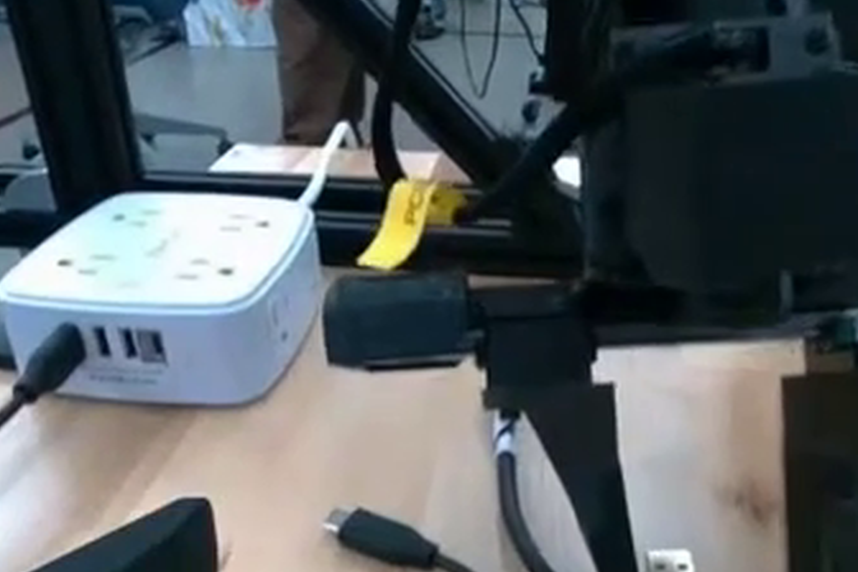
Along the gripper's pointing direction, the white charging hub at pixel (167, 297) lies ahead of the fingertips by 18 cm.
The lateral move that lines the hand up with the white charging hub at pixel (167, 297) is 11 cm to the left.
